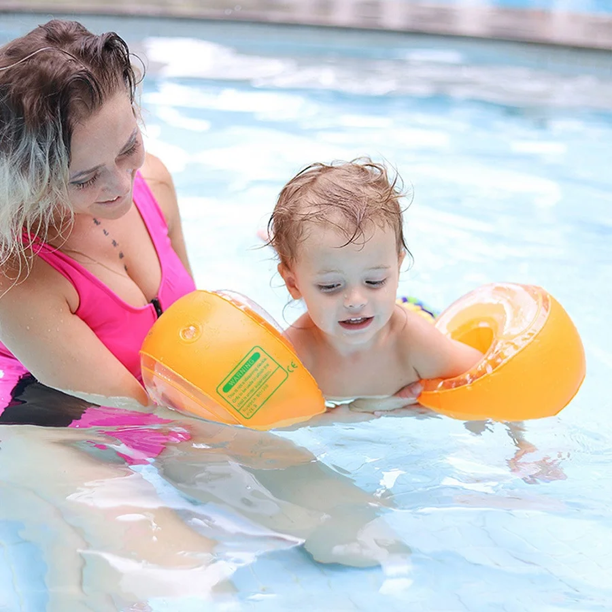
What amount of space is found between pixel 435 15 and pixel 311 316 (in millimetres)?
6947

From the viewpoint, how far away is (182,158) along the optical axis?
6.52 metres

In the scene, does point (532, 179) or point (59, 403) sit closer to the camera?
point (59, 403)

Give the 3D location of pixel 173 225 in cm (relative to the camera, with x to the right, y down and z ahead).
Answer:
(-48, -29, 327)

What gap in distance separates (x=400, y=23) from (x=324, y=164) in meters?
6.43

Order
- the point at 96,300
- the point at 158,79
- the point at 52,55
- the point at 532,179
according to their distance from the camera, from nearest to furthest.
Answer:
1. the point at 52,55
2. the point at 96,300
3. the point at 532,179
4. the point at 158,79

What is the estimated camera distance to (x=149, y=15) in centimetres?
903

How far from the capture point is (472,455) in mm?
3029

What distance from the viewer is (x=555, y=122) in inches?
277

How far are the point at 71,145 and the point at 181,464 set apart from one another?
1.01 m

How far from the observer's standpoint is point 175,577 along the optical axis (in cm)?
234

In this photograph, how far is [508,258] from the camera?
5.07 m

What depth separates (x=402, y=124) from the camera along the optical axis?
7.09m

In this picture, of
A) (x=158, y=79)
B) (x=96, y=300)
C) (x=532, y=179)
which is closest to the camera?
(x=96, y=300)

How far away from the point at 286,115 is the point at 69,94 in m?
5.16

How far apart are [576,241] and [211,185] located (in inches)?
93.9

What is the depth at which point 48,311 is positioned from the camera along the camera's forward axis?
2.58 meters

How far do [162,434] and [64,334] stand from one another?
1.51 ft

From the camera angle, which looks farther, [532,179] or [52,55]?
[532,179]

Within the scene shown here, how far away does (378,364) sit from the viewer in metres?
2.94

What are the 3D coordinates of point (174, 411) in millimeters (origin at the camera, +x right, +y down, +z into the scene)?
(-406, 324, 2803)

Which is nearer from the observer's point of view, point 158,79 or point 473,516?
point 473,516

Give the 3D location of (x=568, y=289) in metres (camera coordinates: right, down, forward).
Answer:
(1.36, -0.09, 4.71)
